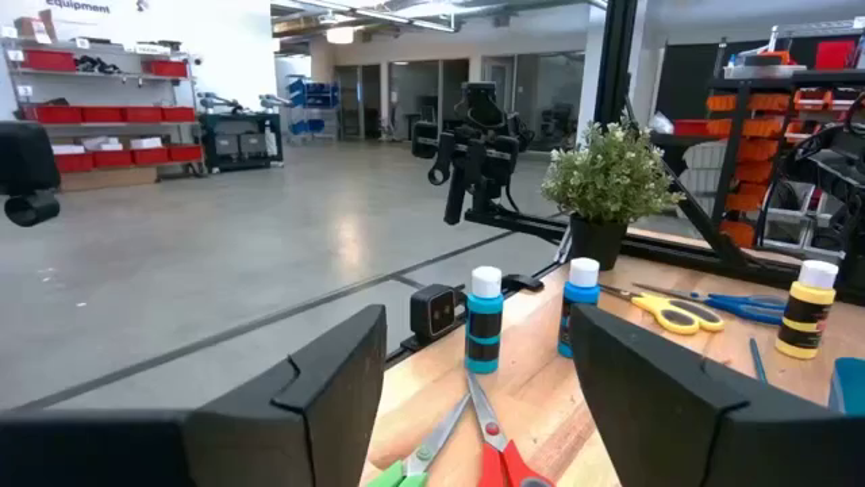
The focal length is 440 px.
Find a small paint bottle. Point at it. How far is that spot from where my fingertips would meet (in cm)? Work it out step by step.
Where the fingertips would meet: at (477, 318), depth ≈ 10.9 cm
Small paint bottle: at (484, 305), depth ≈ 39.6 cm
Forward = object depth − fingertip depth = 39.6 − 10.9 = 28.7 cm
Right of the fingertips ≈ 3.5 cm
Down from the fingertips ≈ 3.7 cm
Total distance = √(forward² + right² + down²) = √(28.7² + 3.5² + 3.7²) = 29.1 cm
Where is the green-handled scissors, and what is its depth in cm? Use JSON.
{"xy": [415, 461], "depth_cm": 30.2}
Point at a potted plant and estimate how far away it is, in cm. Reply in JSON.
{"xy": [608, 180], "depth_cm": 59.4}
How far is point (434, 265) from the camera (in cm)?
263.7
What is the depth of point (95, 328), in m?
2.014
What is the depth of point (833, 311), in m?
0.512
